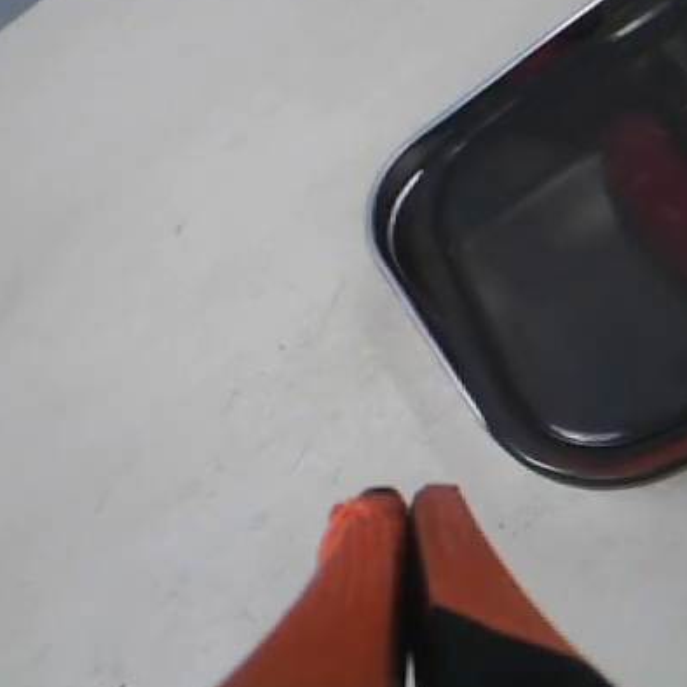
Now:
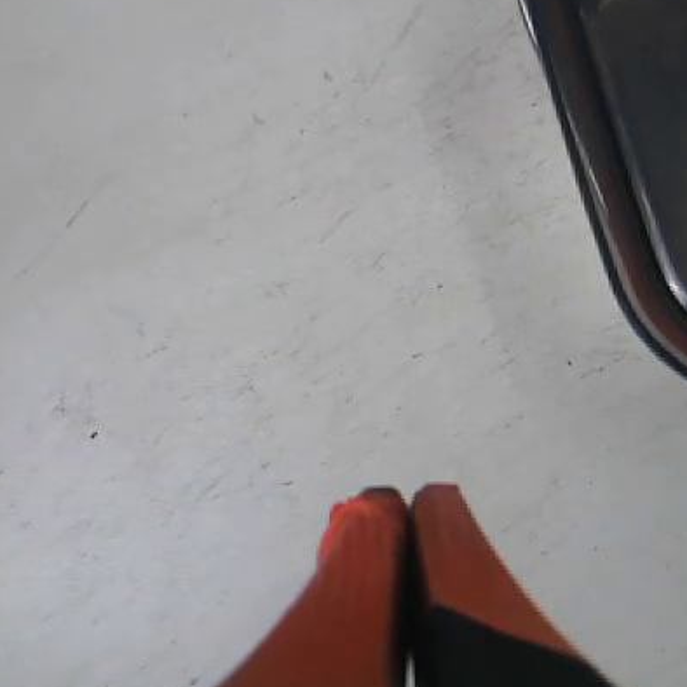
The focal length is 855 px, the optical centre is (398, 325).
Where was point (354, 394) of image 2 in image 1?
hidden
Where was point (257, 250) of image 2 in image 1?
[241, 493]
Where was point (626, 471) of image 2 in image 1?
[571, 614]
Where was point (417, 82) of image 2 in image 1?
[347, 334]
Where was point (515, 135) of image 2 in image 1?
[426, 354]
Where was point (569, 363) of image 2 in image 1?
[503, 527]
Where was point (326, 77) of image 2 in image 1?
[281, 348]
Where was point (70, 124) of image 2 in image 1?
[98, 431]
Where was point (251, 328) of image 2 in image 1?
[242, 560]
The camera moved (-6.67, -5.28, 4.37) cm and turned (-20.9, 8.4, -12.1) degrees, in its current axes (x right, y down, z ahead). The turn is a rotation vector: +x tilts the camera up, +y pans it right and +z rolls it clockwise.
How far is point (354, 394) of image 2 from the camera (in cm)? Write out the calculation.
In image 1: hidden, so can't triangulate
Depth: about 28.3 cm
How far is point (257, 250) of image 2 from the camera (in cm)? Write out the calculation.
In image 1: (241, 493)
Lens distortion: small
With the camera's turn undone = (241, 493) rotated by (20.9, -8.4, 12.1) degrees = (106, 127)
Shift in x = 106 - 257 = -151 px
Pixels from centre = 106 - 398 = -292 px
Depth = (focal length * move right - pixels from centre * move ahead) / shift = (855 * (-6.67) - (-292) * 4.37) / (-151) = (-5702.85 - (-1276.04)) / (-151) = -4426.81 / (-151) = 29.3 cm
